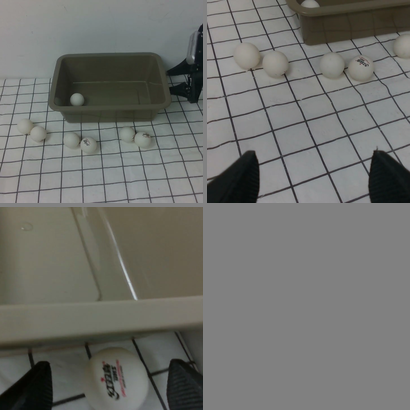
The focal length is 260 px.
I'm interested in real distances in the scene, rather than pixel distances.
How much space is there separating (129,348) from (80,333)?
112 mm

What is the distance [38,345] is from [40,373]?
16 millimetres

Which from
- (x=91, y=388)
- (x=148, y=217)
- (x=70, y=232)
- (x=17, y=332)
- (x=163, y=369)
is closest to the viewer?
(x=17, y=332)

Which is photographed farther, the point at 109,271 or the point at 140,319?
the point at 109,271

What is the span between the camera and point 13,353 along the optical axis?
0.164 m

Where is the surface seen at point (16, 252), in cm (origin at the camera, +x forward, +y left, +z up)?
(21.2, 6.9, 4.6)

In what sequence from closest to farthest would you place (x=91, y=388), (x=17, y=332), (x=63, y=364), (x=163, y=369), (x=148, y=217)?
(x=17, y=332)
(x=91, y=388)
(x=63, y=364)
(x=163, y=369)
(x=148, y=217)

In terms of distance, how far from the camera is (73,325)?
3.54 inches

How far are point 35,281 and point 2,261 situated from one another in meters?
0.030

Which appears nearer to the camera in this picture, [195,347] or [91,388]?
[91,388]

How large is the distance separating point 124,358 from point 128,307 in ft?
0.177

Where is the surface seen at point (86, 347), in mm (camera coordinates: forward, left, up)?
(185, 11, -29)

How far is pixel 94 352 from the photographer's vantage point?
0.185 meters

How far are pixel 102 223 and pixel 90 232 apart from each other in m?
0.022

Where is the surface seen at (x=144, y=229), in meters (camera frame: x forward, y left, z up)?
(0.225, -0.038, 0.069)

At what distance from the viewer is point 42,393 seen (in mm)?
100

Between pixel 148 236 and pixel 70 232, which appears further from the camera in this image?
pixel 70 232

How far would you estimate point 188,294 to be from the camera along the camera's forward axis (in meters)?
0.182

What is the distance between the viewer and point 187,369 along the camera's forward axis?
10.1cm

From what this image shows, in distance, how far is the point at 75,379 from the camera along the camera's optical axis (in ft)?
0.560

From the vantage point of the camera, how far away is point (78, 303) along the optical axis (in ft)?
0.315

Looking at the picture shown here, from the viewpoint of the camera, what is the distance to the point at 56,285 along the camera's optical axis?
0.207 metres

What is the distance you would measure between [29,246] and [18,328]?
153mm
